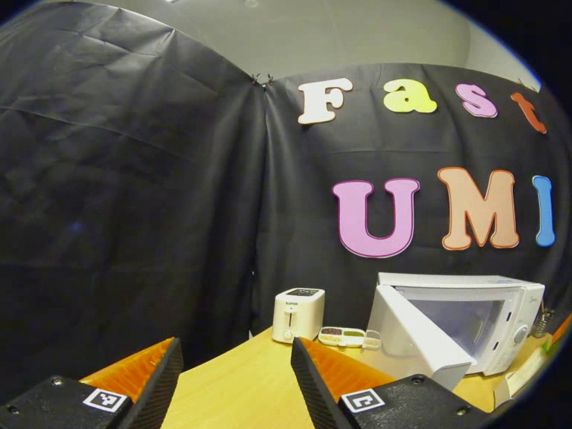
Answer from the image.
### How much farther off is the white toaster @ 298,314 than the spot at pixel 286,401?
29 centimetres

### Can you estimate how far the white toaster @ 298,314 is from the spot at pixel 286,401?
29 centimetres

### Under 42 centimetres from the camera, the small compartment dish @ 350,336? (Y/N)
N

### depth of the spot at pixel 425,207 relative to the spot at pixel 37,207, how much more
42 centimetres

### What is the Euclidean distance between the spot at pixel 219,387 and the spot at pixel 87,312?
33 centimetres

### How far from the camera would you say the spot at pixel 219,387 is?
31 centimetres

